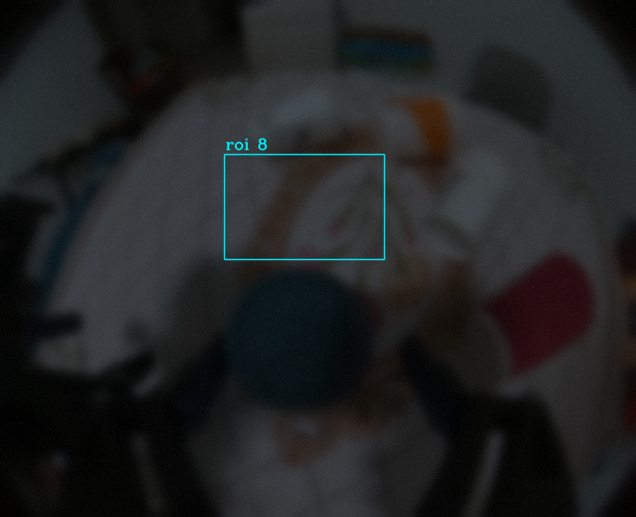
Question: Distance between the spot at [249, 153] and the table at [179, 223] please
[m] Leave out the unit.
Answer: 0.147

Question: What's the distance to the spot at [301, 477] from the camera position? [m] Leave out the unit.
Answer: 0.175

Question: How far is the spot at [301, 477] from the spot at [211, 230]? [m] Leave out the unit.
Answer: 0.302

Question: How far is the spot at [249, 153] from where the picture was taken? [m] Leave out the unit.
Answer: 0.333

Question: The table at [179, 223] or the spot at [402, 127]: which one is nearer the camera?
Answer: spot at [402, 127]

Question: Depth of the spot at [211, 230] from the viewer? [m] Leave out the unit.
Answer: 0.292

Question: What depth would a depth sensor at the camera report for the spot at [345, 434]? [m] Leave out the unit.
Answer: 0.189

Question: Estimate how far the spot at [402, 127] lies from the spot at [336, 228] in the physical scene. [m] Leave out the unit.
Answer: 0.141

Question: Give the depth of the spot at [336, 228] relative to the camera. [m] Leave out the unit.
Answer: 0.267

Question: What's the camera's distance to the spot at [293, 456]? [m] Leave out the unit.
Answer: 0.185

